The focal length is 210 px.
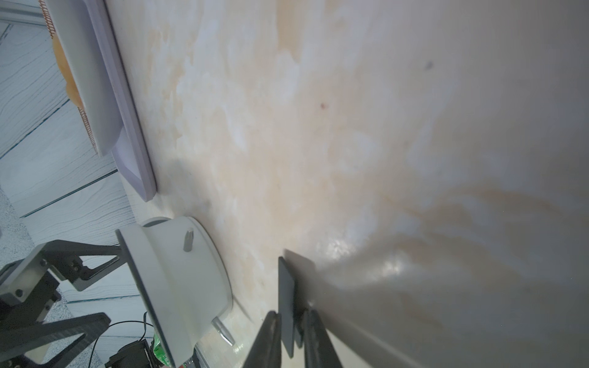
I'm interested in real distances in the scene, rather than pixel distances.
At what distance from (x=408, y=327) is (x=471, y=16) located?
0.240 feet

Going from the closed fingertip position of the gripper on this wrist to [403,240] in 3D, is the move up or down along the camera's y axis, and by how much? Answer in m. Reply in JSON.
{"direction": "up", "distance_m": 0.039}

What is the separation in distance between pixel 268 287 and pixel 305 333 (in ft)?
0.17

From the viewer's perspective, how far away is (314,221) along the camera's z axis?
0.08m

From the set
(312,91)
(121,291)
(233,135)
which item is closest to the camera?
(312,91)

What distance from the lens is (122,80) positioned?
0.717 ft

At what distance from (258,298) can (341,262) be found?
0.294ft

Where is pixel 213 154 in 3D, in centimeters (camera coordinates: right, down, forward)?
(-5.0, -2.4, 13.0)

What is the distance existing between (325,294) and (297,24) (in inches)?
3.64

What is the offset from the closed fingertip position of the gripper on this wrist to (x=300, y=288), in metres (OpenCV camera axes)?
(0.004, -0.008, 0.006)

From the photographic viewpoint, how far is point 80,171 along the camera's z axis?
0.57 meters

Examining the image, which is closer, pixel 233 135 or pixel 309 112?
pixel 309 112

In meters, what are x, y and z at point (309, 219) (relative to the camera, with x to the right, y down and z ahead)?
(0.007, 0.009, 0.083)

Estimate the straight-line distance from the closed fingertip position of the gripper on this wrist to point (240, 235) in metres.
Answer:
0.06

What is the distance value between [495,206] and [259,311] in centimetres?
14.5

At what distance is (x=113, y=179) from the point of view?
611mm

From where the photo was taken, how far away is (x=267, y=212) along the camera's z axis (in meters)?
0.10

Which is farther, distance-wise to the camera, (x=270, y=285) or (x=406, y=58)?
(x=270, y=285)

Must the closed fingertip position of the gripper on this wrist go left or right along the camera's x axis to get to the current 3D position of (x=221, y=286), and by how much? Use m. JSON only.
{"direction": "left", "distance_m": 0.058}

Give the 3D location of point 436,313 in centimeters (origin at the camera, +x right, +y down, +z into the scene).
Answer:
(4.0, 3.0, 5.6)

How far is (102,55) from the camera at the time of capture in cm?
20.2

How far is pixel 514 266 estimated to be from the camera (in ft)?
0.14

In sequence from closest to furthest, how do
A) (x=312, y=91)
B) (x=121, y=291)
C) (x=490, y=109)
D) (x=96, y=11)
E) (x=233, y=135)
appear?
1. (x=490, y=109)
2. (x=312, y=91)
3. (x=233, y=135)
4. (x=96, y=11)
5. (x=121, y=291)

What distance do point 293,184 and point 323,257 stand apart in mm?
30

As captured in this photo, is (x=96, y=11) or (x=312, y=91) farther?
(x=96, y=11)

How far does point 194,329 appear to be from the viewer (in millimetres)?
154

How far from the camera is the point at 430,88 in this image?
4.4 centimetres
